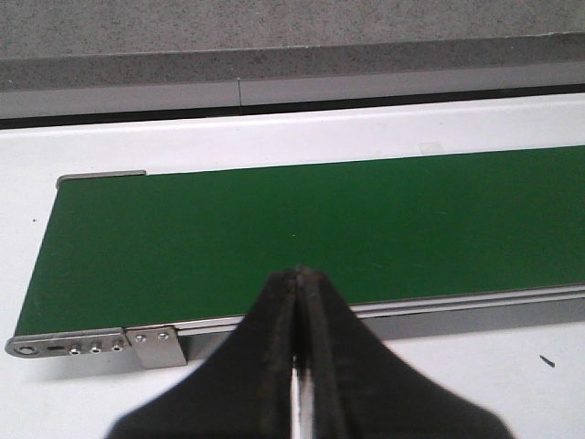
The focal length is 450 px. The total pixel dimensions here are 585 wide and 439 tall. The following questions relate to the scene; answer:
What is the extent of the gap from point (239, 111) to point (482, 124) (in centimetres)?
30.9

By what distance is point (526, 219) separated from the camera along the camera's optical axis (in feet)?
1.258

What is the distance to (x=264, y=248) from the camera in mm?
361

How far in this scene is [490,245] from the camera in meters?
0.364

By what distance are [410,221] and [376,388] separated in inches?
12.79

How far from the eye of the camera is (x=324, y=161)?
522 millimetres

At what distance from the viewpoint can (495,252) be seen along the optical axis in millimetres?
360

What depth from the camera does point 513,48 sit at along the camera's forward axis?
1.748ft

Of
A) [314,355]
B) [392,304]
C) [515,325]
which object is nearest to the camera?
[314,355]

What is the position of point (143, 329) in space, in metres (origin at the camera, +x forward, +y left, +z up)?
(0.316, 0.105, -0.091)

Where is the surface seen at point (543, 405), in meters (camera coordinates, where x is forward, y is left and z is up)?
(0.351, -0.195, -0.160)

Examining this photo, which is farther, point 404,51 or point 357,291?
point 404,51

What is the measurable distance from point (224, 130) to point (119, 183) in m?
0.180

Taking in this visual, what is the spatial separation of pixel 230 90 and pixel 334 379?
0.509 m

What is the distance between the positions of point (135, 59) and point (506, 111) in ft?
1.514

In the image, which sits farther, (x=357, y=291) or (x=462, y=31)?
(x=462, y=31)

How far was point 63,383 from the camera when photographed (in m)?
0.354

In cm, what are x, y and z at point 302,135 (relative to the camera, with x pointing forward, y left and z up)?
(55.0, -1.1, 7.8)

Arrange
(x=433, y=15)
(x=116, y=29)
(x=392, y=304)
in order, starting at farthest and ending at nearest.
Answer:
(x=433, y=15) > (x=116, y=29) > (x=392, y=304)

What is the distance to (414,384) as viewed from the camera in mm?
68

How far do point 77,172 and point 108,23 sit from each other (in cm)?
17.8

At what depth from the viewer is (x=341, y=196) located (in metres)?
0.398

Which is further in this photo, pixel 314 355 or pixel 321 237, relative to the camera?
pixel 321 237
